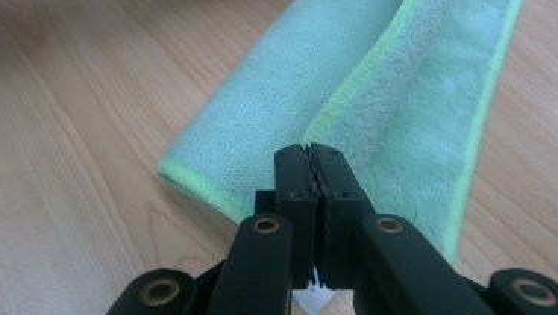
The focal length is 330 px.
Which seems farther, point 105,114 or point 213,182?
point 105,114

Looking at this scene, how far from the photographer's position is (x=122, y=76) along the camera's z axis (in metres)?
0.19

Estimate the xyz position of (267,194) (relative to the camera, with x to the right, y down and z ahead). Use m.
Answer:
(-0.003, 0.010, 0.092)

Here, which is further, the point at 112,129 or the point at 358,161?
the point at 112,129

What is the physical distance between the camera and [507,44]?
19.9 centimetres

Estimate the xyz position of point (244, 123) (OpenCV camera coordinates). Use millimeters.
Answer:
(-18, -18, 172)

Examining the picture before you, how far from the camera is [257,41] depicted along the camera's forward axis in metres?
0.20

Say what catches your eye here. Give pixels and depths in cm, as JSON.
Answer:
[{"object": "cloth", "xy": [335, 77], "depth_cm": 18.6}]

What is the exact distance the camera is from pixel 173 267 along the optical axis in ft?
0.47

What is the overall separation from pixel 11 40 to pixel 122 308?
233 millimetres

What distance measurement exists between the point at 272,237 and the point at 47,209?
5.50 inches

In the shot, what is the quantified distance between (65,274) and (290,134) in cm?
12.1

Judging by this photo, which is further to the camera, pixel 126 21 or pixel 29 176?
pixel 126 21

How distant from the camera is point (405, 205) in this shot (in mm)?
151

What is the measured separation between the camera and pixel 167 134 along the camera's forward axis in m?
0.17

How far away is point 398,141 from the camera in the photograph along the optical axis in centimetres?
16.9

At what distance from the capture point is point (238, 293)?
5.4 centimetres

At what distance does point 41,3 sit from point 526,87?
0.31 metres
